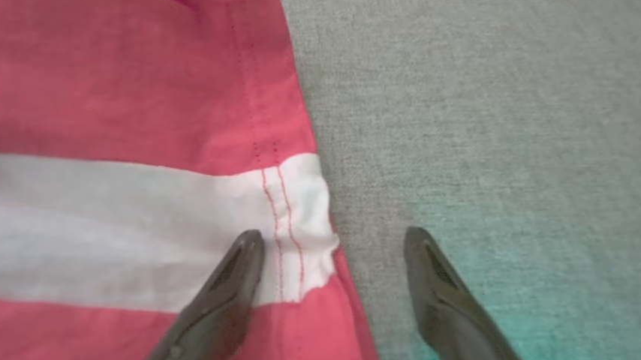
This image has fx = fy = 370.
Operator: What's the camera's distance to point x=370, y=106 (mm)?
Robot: About 130 millimeters from the camera.
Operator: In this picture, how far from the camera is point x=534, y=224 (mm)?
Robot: Approximately 103 millimeters.
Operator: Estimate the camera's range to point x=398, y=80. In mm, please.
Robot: Approximately 137 millimeters.
